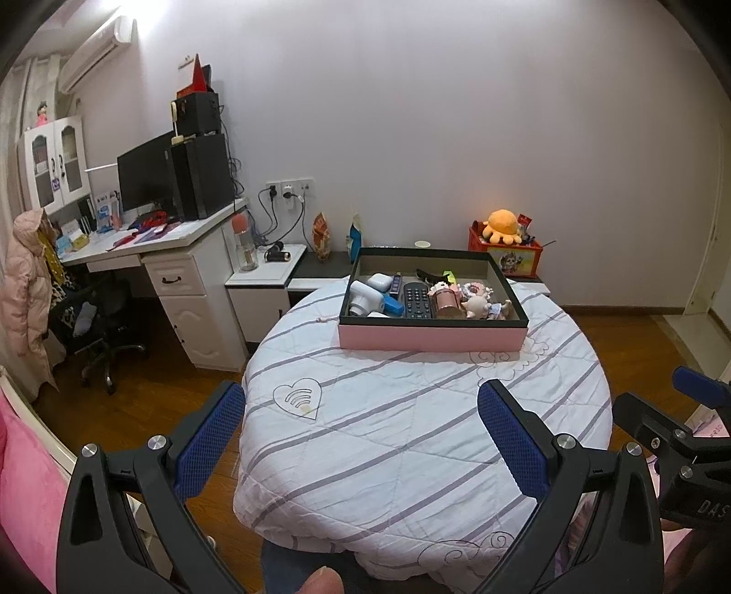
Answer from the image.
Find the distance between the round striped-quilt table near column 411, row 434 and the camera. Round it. 0.29 m
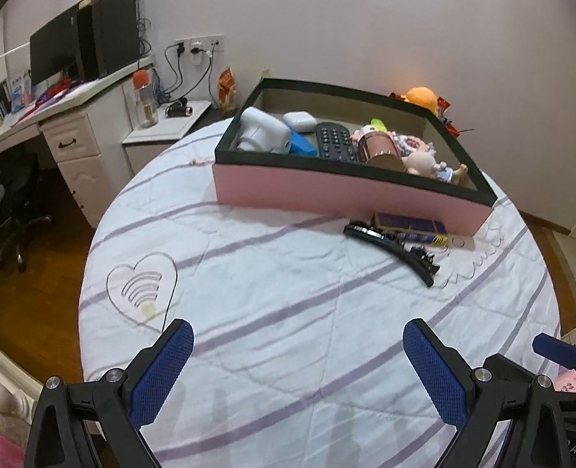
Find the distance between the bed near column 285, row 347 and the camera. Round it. 0.15 m
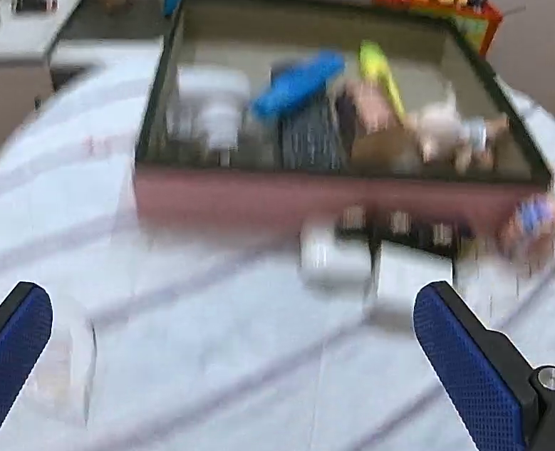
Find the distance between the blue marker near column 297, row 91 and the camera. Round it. 0.32 m
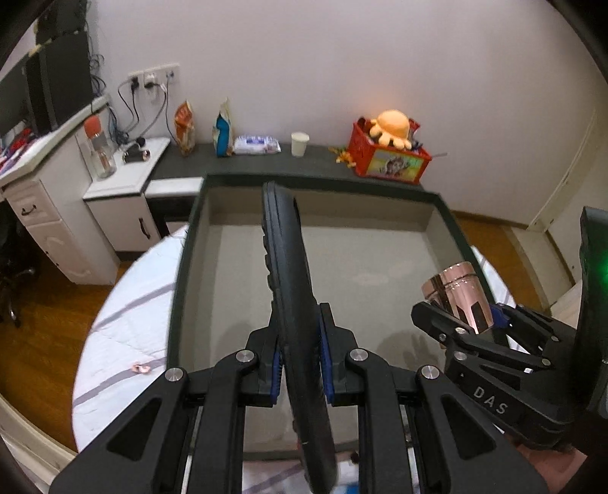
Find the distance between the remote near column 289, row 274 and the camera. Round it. 0.09 m
